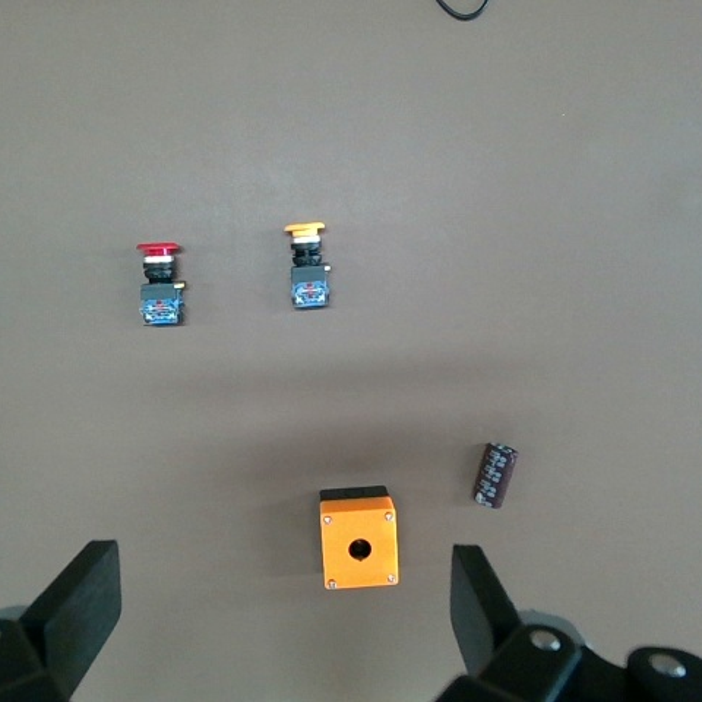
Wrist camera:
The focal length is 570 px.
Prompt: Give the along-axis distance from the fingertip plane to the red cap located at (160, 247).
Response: 0.382 meters

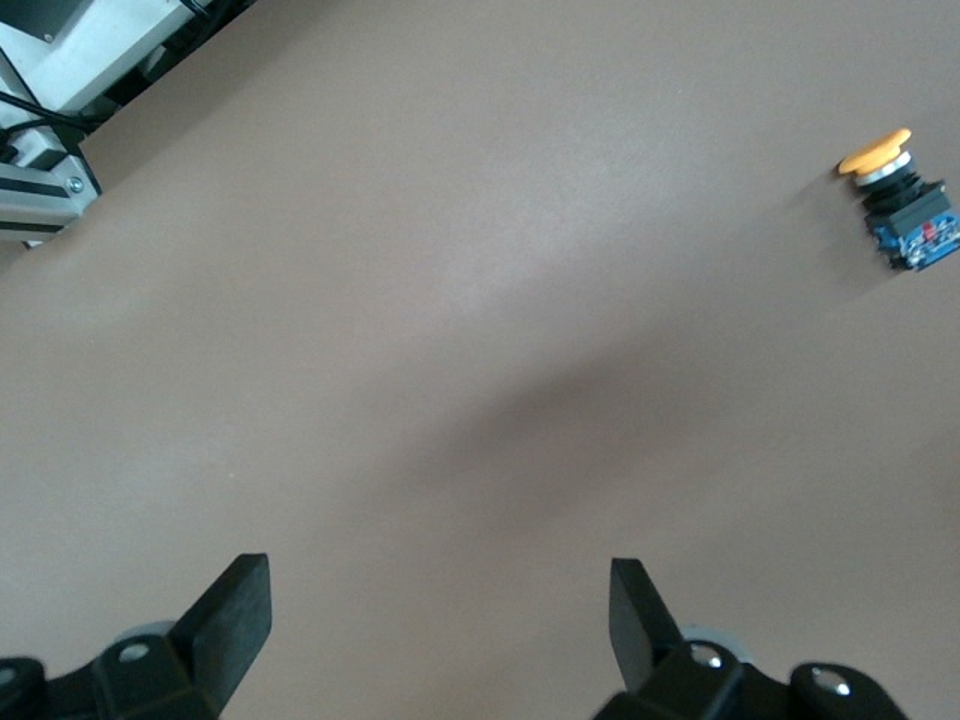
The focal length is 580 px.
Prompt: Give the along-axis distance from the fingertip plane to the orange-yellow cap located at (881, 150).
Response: 0.192 meters

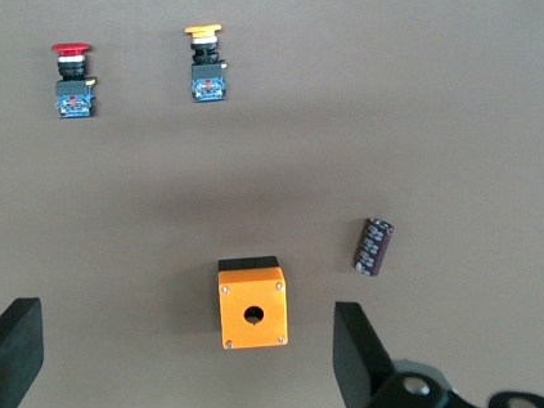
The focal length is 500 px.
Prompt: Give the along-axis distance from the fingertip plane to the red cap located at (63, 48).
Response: 0.366 meters

